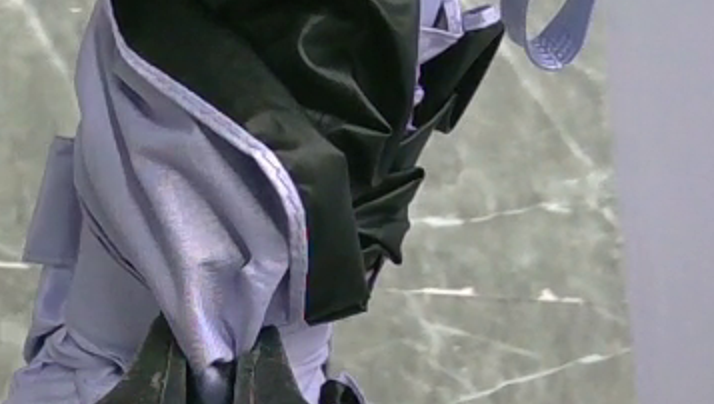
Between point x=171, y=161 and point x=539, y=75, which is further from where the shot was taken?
Point x=539, y=75

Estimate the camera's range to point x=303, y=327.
12.5 cm

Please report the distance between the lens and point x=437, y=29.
13.1 cm

